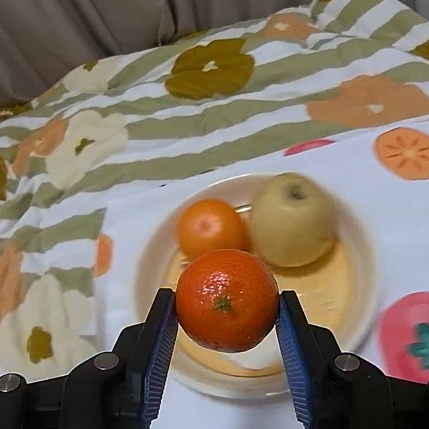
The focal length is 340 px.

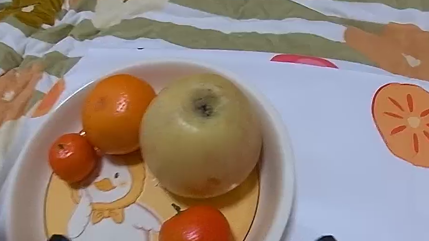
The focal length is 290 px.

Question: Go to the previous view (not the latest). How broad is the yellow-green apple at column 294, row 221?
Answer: Approximately 6.8 cm.

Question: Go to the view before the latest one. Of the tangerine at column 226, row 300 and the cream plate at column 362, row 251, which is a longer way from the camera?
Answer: The cream plate lies farther out.

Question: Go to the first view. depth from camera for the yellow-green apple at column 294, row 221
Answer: That's 23.5 cm.

